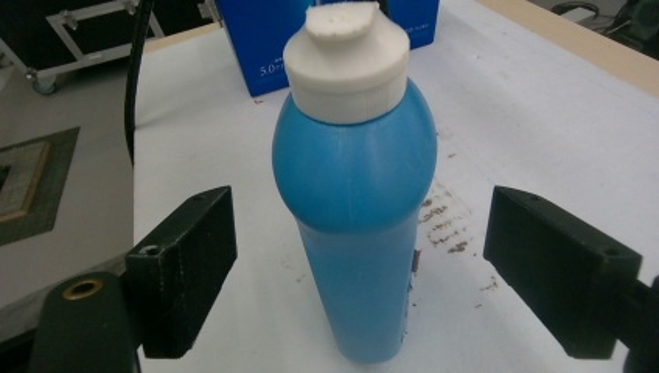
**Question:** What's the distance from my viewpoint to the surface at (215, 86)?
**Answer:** 0.434m

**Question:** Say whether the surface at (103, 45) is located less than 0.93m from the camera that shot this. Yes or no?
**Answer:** no

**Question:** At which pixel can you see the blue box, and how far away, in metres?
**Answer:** (264, 39), 0.359m

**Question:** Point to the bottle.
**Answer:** (358, 226)

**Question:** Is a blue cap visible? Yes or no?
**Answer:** no

